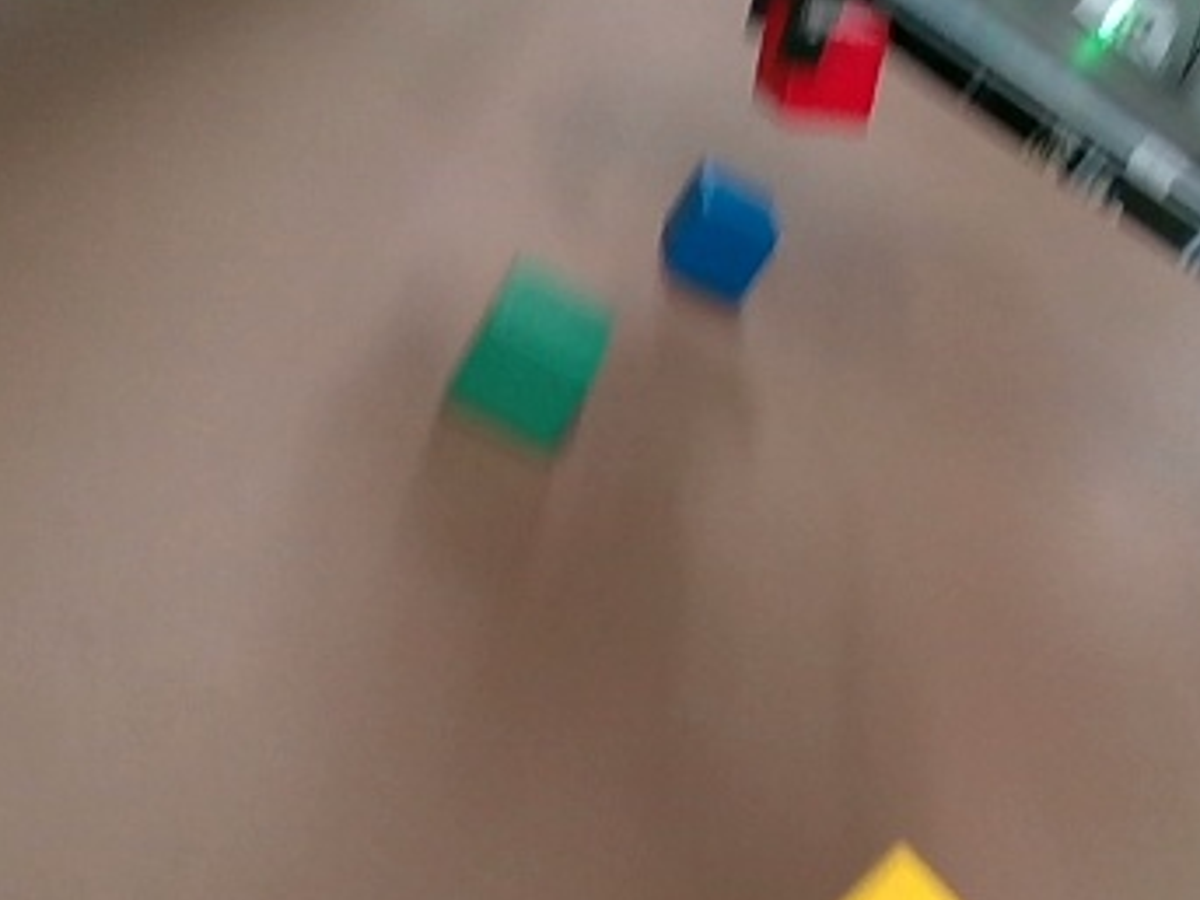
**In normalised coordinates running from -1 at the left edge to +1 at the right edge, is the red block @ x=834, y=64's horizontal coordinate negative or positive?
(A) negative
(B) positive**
(B) positive

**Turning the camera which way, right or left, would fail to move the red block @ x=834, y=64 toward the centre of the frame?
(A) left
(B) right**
(A) left

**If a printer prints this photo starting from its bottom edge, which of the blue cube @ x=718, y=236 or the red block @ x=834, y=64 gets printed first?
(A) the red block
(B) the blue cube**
(B) the blue cube

